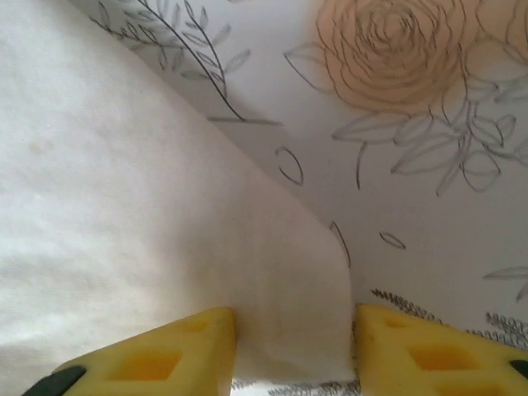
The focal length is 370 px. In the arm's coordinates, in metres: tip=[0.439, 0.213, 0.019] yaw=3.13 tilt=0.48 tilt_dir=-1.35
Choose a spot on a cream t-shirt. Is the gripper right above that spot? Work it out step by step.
Cream t-shirt: pixel (128, 192)
Going straight down, the gripper lands at: (296, 322)
Gap right in the image: about -0.038 m
Gap up in the image: about 0.034 m
Image right, in the arm's axes = (cos(yaw), sin(yaw)) = (cos(3.13), sin(3.13)) = (-1.000, 0.012)
Image up, in the arm's axes = (-sin(yaw), cos(yaw)) = (-0.012, -1.000)
Move = gap right * image right + gap up * image up = -0.038 * (-1.000, 0.012) + 0.034 * (-0.012, -1.000) = (0.038, -0.034) m
Goal = tip + move = (0.439, 0.213) + (0.038, -0.034) = (0.477, 0.179) m
Distance to move = sqrt(0.038^2 + (-0.034)^2) = 0.051 m
Lined up (within 0.02 m)? 0.051 >= 0.02, so no
